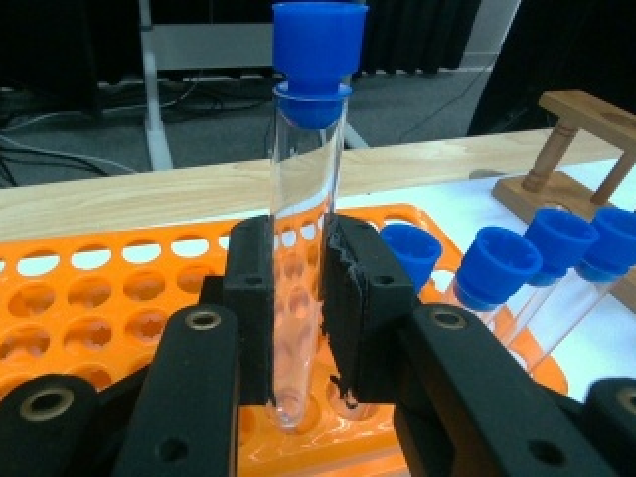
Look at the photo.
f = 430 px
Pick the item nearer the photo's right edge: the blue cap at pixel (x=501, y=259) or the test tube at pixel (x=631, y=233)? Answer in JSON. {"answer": "the test tube"}
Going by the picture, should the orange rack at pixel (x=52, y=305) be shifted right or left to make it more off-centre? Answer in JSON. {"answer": "left"}
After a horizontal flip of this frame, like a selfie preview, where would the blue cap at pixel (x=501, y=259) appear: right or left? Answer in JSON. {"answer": "left"}
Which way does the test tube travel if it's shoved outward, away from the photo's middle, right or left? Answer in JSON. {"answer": "right"}
